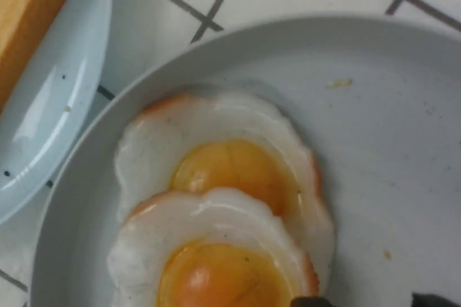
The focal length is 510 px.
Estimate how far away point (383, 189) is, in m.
0.162
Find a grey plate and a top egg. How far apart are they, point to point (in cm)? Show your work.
Grey plate: at (413, 140), depth ≈ 15.9 cm
Top egg: at (221, 299), depth ≈ 15.4 cm
Offset across the image ≈ 7.7 cm
Depth offset = 15.9 - 15.4 = 0.5 cm
Total distance = sqrt(offset across the image^2 + depth offset^2) = sqrt(7.7^2 + 0.5^2) = 7.7 cm
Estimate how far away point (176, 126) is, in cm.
16.8
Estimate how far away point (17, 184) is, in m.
0.193
